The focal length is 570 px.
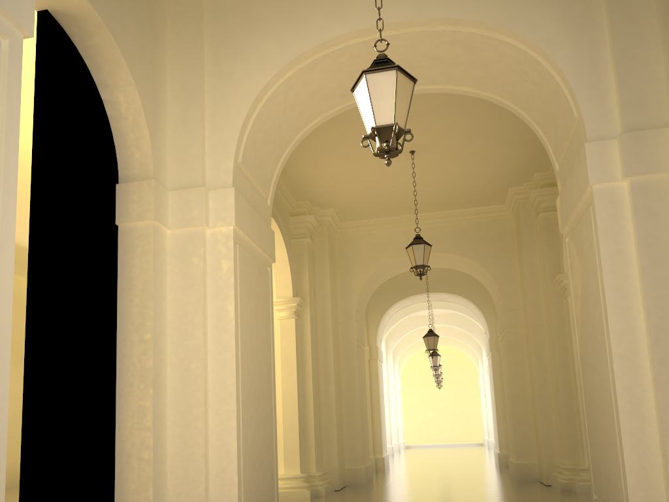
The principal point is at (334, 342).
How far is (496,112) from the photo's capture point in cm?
974

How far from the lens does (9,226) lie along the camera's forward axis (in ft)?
9.44

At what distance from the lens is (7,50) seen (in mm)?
2960

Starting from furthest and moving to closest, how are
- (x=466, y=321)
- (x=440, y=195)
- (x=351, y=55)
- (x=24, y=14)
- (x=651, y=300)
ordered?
1. (x=466, y=321)
2. (x=440, y=195)
3. (x=351, y=55)
4. (x=651, y=300)
5. (x=24, y=14)

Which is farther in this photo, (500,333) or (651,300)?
(500,333)

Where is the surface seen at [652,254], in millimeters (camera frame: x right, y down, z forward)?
(2861, -789, 5151)

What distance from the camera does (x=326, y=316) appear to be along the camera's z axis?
13.6 meters

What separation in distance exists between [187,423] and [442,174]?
8529 mm

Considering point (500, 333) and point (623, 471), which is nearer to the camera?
point (623, 471)

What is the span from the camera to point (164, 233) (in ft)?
19.8

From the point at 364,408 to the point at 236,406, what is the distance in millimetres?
9399

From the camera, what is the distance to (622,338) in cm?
519

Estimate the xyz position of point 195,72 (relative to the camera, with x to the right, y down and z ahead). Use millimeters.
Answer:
(-1535, -2977, 6324)

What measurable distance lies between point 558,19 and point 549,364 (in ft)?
26.2

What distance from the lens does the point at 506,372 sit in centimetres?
1399

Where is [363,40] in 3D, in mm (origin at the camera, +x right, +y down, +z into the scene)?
(321, -3326, 6315)

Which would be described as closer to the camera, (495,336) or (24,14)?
(24,14)

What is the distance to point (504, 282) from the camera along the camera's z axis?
45.4 ft

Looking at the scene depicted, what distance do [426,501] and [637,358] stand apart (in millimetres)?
6179

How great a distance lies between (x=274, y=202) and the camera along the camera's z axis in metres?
11.6

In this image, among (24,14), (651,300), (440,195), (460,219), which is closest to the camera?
(24,14)

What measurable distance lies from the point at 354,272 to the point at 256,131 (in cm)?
817

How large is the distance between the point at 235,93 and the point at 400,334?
22.1 m
